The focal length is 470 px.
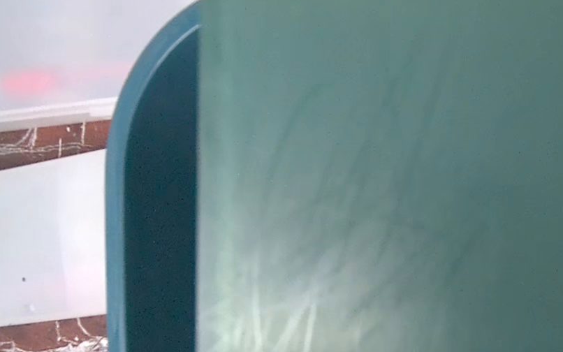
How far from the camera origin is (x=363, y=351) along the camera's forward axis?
6.4 centimetres

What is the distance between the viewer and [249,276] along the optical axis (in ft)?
0.23

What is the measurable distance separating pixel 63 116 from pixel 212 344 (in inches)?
8.68

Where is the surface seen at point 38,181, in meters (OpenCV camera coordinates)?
(-0.105, 0.005, 0.257)

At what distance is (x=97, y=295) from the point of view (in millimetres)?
236

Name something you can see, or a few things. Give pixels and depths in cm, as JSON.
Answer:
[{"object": "dark green pencil case", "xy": [443, 215], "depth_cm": 6.0}]

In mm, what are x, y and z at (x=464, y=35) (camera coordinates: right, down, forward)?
(24, -17, 59)

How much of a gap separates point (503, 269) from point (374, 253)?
0.02 metres

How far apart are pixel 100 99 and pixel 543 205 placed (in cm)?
22.9

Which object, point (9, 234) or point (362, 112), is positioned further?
point (9, 234)

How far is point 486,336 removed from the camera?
58 millimetres

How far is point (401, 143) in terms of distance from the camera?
0.06 metres

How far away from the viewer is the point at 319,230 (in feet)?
0.21

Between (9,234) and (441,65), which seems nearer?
(441,65)

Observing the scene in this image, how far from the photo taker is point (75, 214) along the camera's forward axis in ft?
0.81

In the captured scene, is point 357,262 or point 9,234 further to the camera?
point 9,234

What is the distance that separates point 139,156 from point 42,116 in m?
0.12

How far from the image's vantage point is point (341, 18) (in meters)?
0.07
